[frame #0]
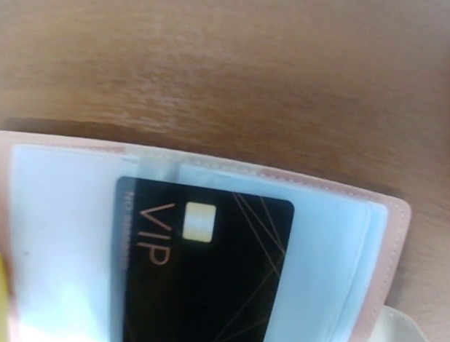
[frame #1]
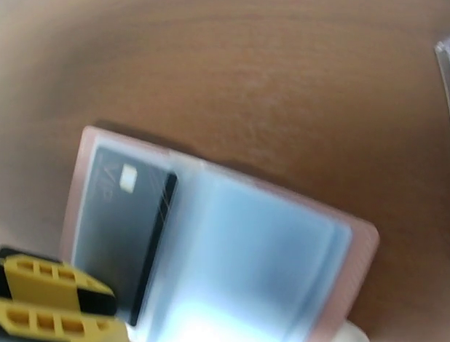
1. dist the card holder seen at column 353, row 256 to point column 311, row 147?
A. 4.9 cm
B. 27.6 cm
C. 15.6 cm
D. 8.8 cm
A
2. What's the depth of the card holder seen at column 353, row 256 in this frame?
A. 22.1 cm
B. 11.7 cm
B
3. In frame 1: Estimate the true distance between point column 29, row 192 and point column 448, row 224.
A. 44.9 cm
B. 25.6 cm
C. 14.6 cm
B
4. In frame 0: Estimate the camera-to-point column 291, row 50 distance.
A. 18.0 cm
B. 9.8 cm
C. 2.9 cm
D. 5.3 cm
B
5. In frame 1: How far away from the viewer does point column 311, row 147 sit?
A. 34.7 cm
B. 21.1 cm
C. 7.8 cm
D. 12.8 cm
D
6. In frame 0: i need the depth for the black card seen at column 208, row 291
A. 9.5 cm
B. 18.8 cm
A
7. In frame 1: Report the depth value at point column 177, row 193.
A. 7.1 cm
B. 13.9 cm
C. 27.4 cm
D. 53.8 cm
B
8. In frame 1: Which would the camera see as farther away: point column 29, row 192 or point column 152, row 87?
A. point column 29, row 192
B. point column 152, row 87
A
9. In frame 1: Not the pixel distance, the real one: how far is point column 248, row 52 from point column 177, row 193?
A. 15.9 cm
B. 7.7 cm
B
